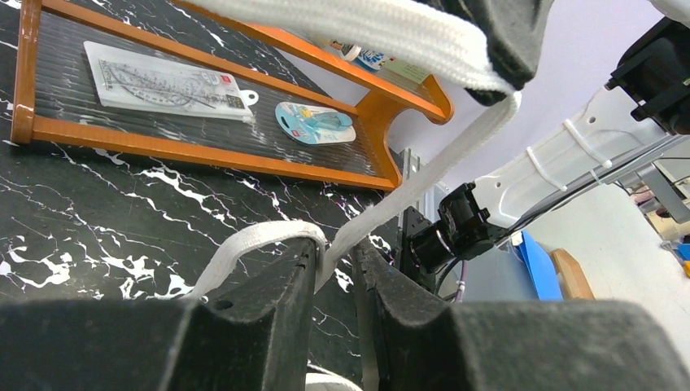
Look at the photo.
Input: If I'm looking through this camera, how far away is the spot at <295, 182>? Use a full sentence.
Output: As far as I can tell, the spot at <295, 182> is 18.8 in from the camera.
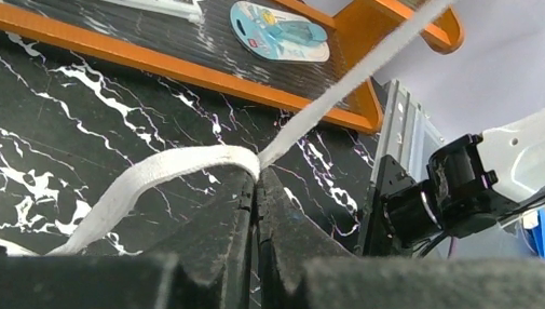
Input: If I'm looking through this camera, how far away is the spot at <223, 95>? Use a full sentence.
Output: As far as I can tell, the spot at <223, 95> is 18.6 in from the camera.
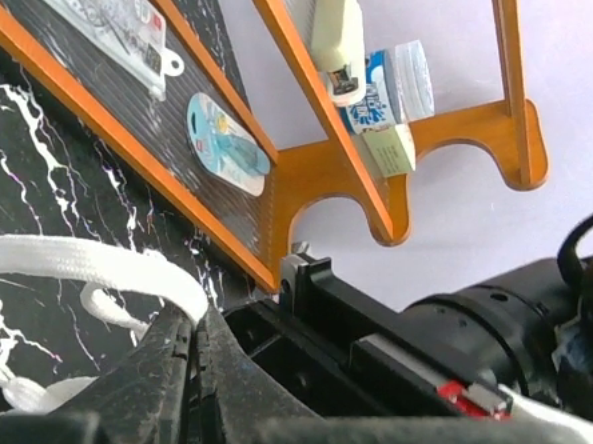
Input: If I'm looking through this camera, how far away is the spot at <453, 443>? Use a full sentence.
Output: As far as I can tell, the spot at <453, 443> is 1.3 in from the camera.
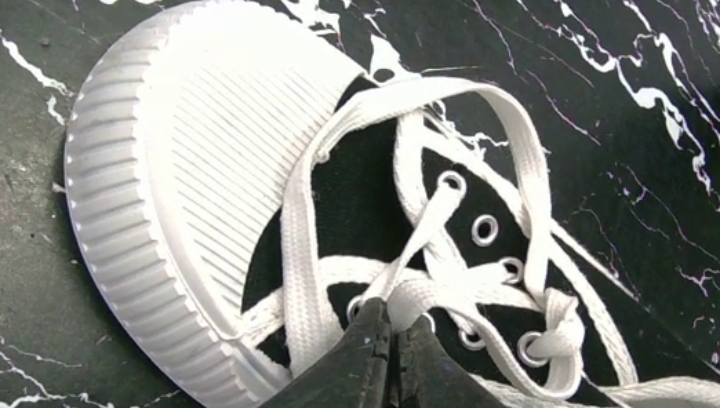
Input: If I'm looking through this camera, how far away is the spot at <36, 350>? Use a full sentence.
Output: As far as I can tell, the spot at <36, 350> is 5.5 in from the camera.
